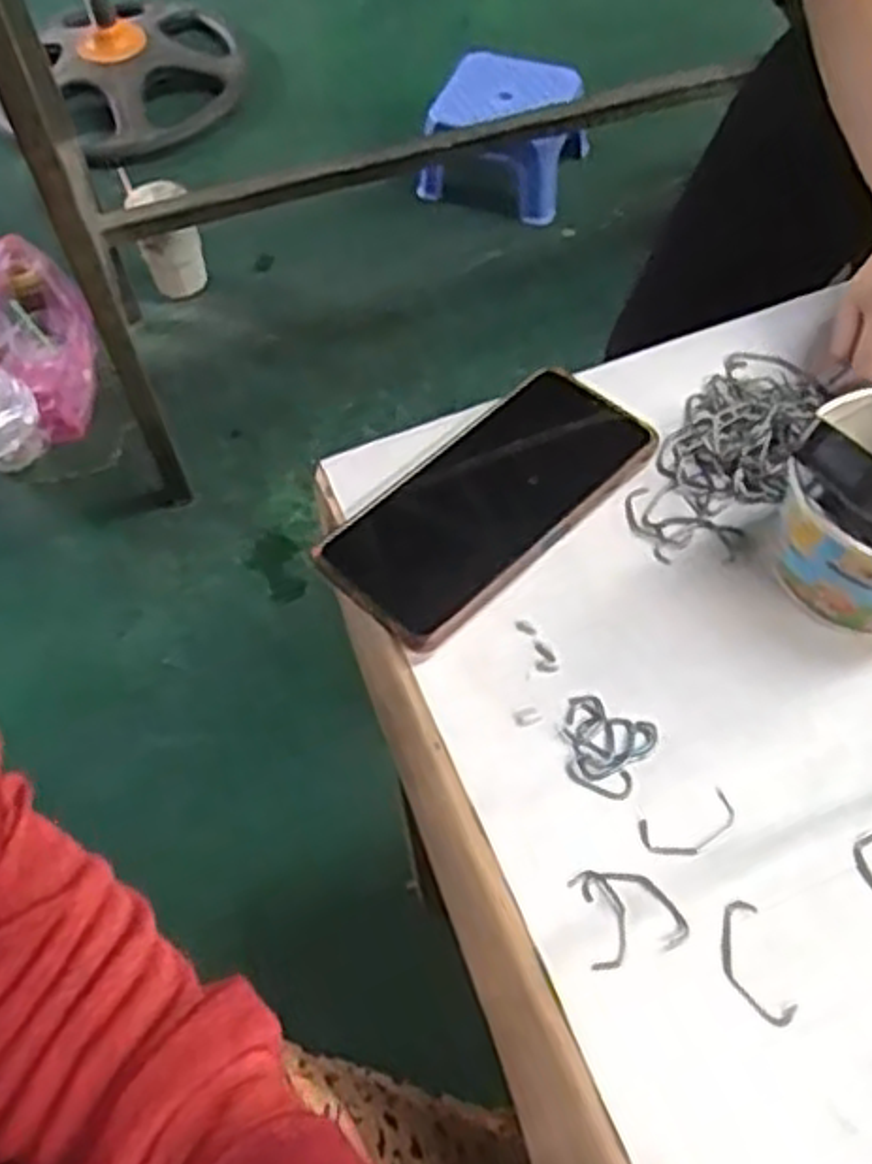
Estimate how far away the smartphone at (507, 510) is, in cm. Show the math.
Edge pixels: (362, 611), (607, 397)
Actual size across the view ≈ 15.9 cm
Size in the image = √((607 − 362)² + (611 − 397)²) = 325 px
Focal length ≈ 1060 px
Distance = focal length × actual size ÷ size in the image = 1060 × 15.9 ÷ 325 = 51.9 cm
